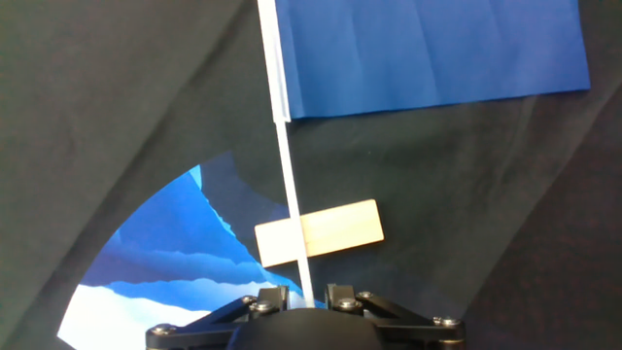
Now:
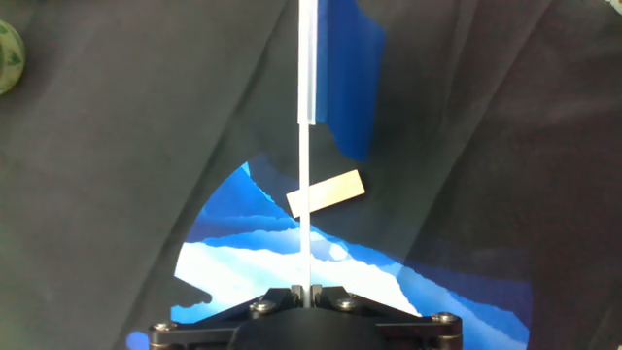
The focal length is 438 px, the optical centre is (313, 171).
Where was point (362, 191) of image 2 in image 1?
[380, 236]
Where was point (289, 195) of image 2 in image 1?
[258, 228]
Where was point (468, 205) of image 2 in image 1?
[546, 279]
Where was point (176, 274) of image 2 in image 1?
[60, 334]
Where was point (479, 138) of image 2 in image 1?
[575, 173]
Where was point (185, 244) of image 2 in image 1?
[80, 287]
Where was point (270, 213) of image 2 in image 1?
[226, 253]
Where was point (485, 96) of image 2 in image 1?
[591, 108]
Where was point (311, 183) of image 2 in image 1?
[302, 211]
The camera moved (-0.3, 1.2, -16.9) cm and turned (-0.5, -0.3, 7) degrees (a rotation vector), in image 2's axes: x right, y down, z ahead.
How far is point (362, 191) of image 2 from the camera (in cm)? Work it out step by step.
In image 1: (380, 236)
Lens distortion: small
With the camera's turn undone = (380, 236) rotated by (0.5, 0.3, -7) degrees = (389, 223)
Shift in y = 223 − 191 = 32 px
Pixels from centre = 223 − 171 = 52 px
Depth = (focal length × move down − pixels from centre × move ahead) ÷ shift = (438 × 1.2 − 52 × (-16.9)) ÷ 32 = (525.6 − (-878.8)) ÷ 32 = 1404.4 ÷ 32 = 43.9 cm
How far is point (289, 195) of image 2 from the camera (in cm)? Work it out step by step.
In image 1: (258, 228)
Lens distortion: small
With the camera's turn undone = (258, 228) rotated by (0.5, 0.3, -7) degrees = (267, 230)
Shift in y = 230 − 195 = 35 px
Pixels from centre = 230 − 171 = 59 px
Depth = (focal length × move down − pixels from centre × move ahead) ÷ shift = (438 × 1.2 − 59 × (-16.9)) ÷ 35 = (525.6 − (-997.1)) ÷ 35 = 1522.7 ÷ 35 = 43.5 cm
